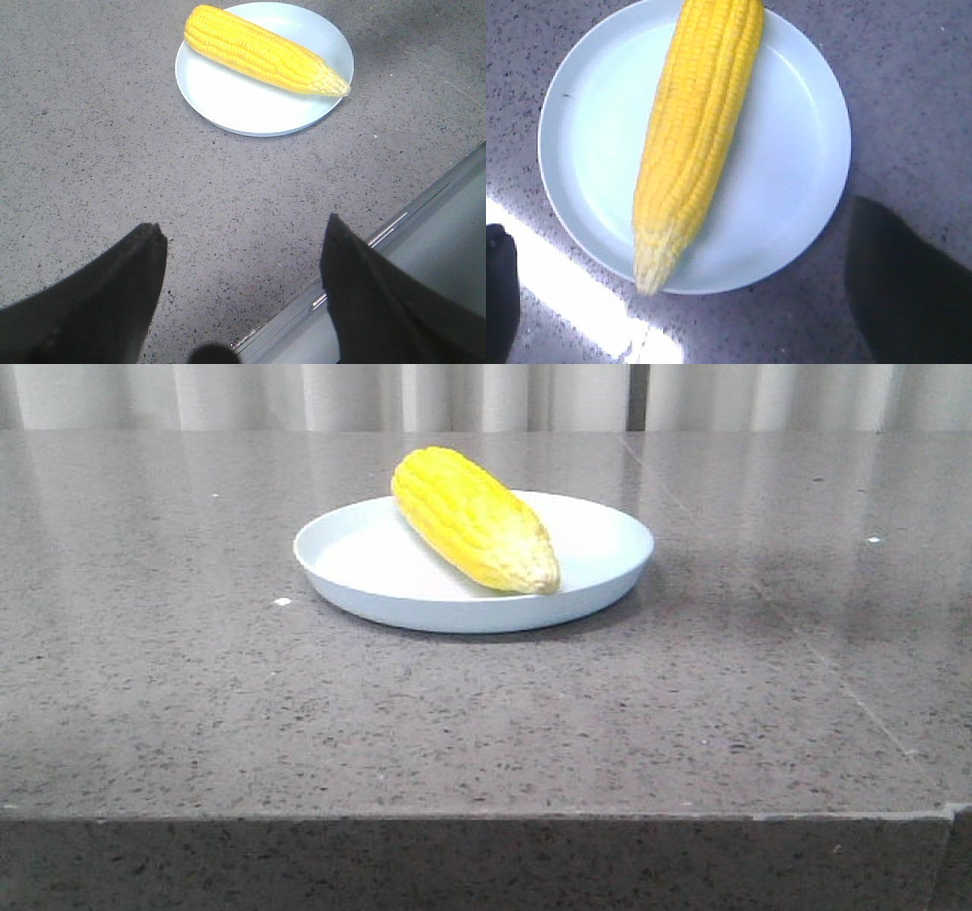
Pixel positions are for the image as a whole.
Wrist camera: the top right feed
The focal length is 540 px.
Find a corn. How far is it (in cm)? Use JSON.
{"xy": [695, 135], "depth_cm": 29.1}
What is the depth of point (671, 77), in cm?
30.2
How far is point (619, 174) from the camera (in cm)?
33.3
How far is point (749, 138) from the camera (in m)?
0.335
